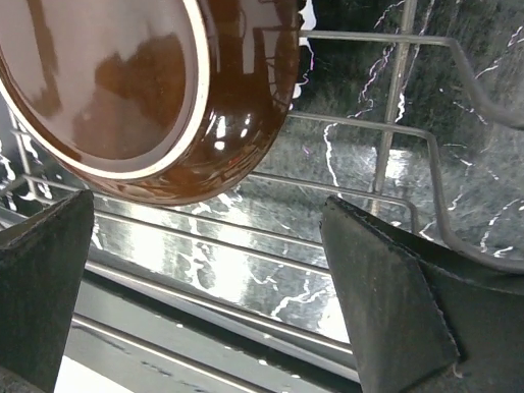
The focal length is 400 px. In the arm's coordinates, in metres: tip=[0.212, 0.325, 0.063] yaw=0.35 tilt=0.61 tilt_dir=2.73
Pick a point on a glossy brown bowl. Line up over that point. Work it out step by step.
Glossy brown bowl: pixel (138, 25)
Going straight down, the gripper lands at: (221, 186)
Gap right in the image ≈ -0.027 m
Gap up in the image ≈ 0.063 m
Image right, in the arm's axes = (cos(yaw), sin(yaw)) = (cos(0.35), sin(0.35)) = (0.939, 0.343)
Image up, in the arm's axes = (-sin(yaw), cos(yaw)) = (-0.343, 0.939)
Move = gap right × image right + gap up × image up = -0.027 × (0.939, 0.343) + 0.063 × (-0.343, 0.939) = (-0.047, 0.050) m
Goal = tip + move = (0.212, 0.325) + (-0.047, 0.050) = (0.165, 0.375) m
Distance to move = √((-0.047)² + 0.050²) = 0.069 m
Lined up before moving (within 0.02 m)? 0.069 ≥ 0.02, so no
